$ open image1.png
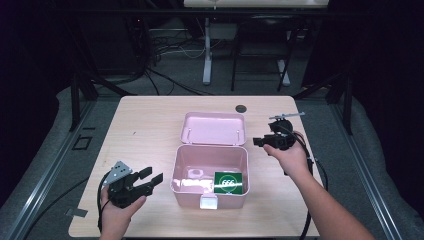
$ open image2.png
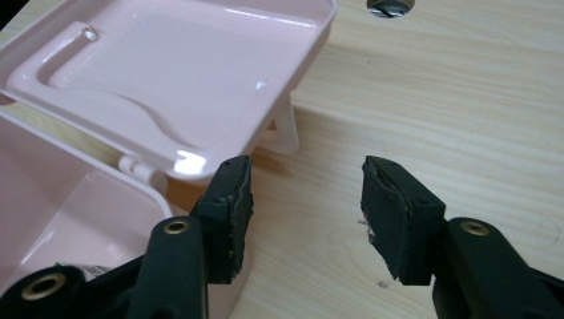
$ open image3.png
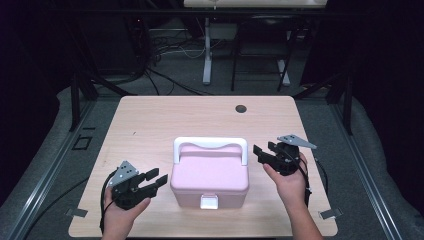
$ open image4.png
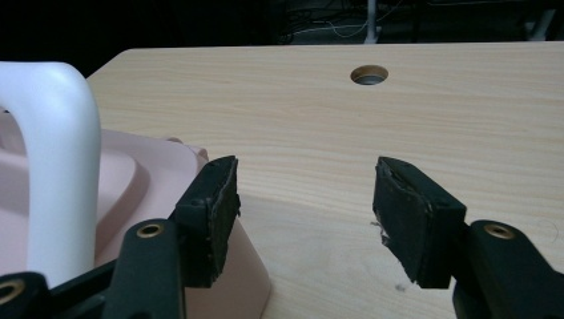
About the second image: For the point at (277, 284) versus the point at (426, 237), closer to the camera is the point at (426, 237).
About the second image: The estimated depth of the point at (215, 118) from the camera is 18.0 cm.
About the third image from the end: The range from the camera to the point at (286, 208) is 24.1 cm.
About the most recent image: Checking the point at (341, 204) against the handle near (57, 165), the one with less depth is the handle near (57, 165).
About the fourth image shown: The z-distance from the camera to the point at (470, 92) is 33.0 cm.
